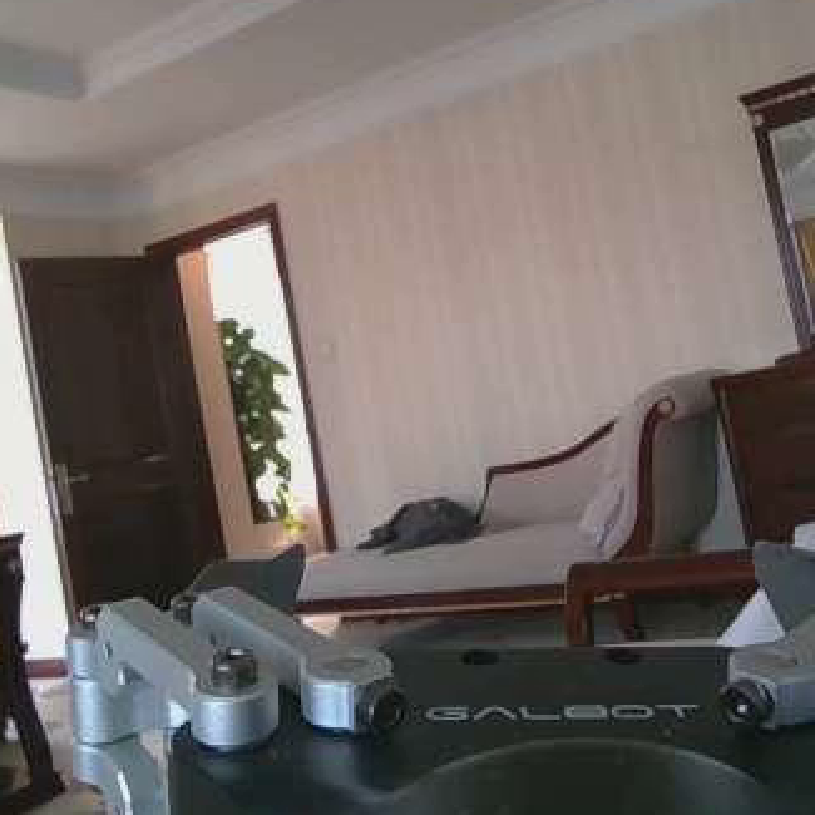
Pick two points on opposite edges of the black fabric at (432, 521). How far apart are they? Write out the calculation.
Physical size ≈ 45.1 cm
Endpoints: (372, 533), (473, 514)
Size in pixels = √((473 − 372)² + (533 − 514)²) = 103 px
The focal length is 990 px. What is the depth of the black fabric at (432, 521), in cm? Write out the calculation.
Distance from the camera = focal length × physical size ÷ size in pixels = 990 × 45.1 ÷ 103 = 433.5 cm
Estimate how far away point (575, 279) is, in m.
4.114
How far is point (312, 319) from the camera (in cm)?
477.8
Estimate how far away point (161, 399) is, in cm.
513.5
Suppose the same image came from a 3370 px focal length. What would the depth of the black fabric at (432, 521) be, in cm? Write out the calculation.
Distance from the camera = focal length × physical size ÷ size in pixels = 3370 × 45.1 ÷ 103 = 1475.6 cm
